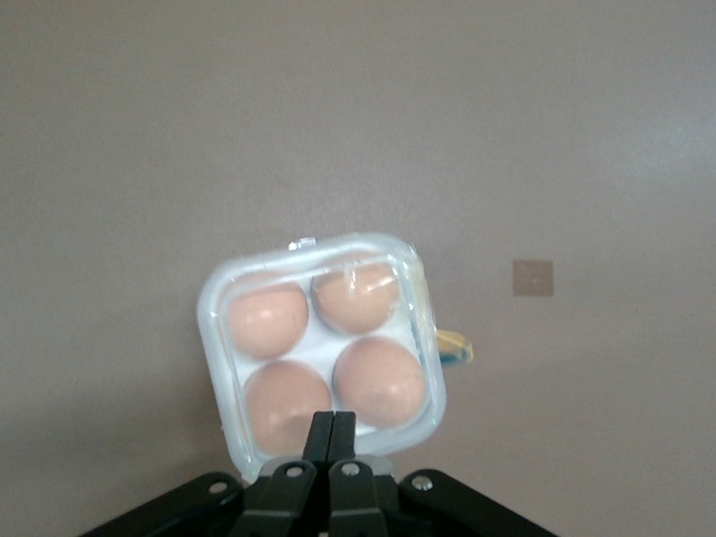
(1) How much distance separates the camera from pixel x=523, y=118?
Solution: 28.5 cm
(2) How far away from the viewer does the lidded box at x=323, y=354 sit?
Solution: 21.1 cm
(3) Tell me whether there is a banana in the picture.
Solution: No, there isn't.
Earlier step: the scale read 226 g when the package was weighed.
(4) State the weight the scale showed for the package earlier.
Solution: 226 g
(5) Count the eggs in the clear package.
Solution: There are four eggs in the package.
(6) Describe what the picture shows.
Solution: A black gripper is at a clear plastic package of brown eggs on a plain grey-brown surface, with a small yellow and blue object partly hidden behind the package and a small brown square to the right.
(7) In this picture, how far from the camera is the eggs at x=380, y=380?
Solution: 19.9 cm
